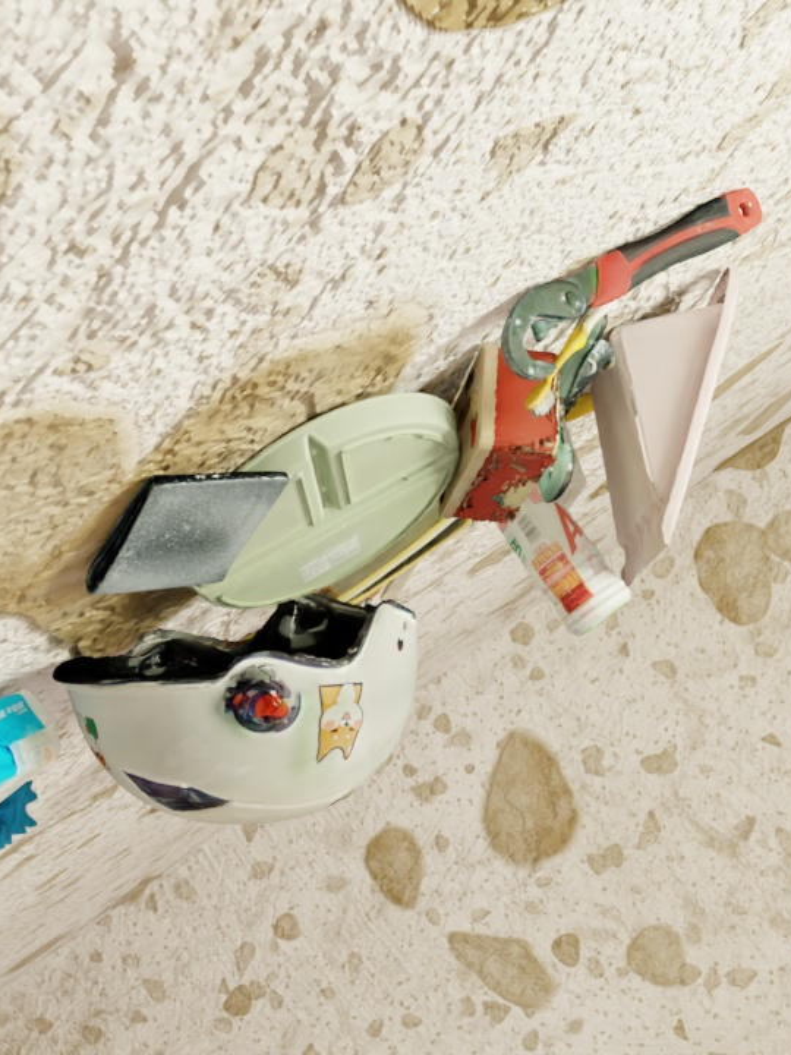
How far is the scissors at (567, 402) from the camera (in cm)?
105.4
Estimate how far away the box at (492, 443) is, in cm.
101.9
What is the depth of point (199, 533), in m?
0.829
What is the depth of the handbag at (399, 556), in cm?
125.2
